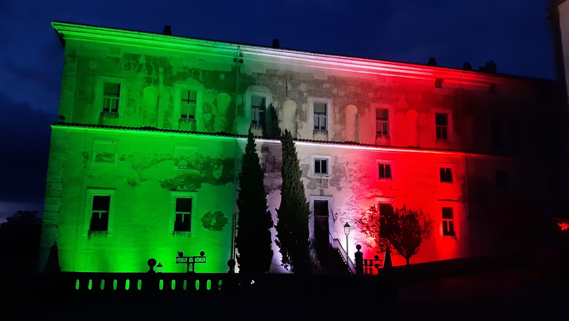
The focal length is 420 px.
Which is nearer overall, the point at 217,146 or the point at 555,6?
the point at 555,6

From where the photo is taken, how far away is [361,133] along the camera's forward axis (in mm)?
23875

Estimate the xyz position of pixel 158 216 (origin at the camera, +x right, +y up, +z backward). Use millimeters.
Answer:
(-6040, -2693, -20250)

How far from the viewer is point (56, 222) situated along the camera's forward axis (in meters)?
19.2

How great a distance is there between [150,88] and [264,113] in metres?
6.02

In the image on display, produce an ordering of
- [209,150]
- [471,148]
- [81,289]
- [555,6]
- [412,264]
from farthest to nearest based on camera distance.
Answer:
[471,148] > [209,150] > [412,264] > [81,289] > [555,6]

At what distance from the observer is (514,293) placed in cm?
1518

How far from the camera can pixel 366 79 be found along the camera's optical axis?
24.6 m

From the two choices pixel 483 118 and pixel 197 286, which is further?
pixel 483 118

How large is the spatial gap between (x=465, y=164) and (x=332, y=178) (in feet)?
27.5

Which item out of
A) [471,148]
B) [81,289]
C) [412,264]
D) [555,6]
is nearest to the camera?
[555,6]

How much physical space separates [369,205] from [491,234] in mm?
7619

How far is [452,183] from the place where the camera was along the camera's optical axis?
24.4m

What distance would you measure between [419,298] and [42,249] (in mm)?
16080

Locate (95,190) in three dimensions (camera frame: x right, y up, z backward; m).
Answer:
(-8.90, -1.42, -19.83)

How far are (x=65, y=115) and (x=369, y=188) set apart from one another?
15.9 meters

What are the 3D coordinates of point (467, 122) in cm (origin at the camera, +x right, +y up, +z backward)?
(1109, 233, -2558)

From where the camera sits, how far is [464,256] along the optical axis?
23.5 metres

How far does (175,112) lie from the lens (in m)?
21.5

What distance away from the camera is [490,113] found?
2606 cm

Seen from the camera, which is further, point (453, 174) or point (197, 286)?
point (453, 174)

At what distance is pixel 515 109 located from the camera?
86.8ft

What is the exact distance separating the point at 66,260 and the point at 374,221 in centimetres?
1512
